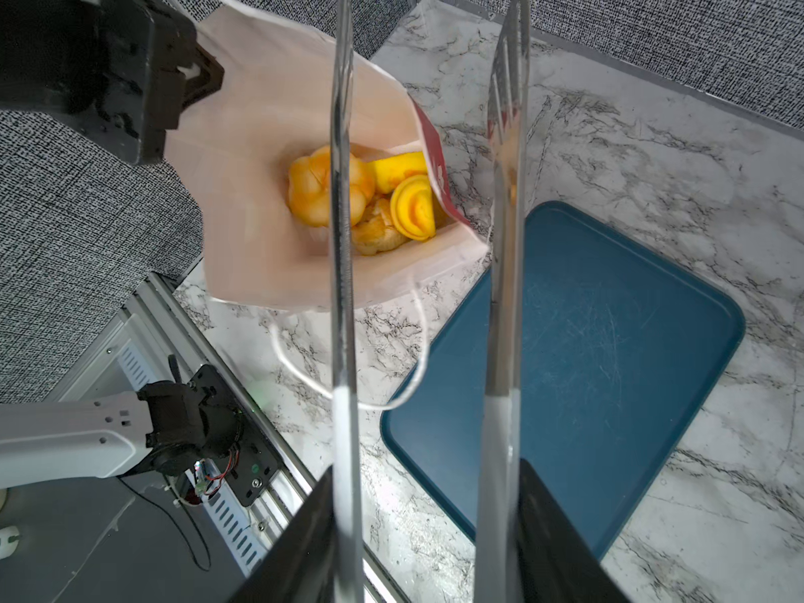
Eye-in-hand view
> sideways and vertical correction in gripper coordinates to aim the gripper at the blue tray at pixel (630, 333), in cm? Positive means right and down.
(24.2, 13.2)
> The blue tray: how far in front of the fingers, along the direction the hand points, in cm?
27.9
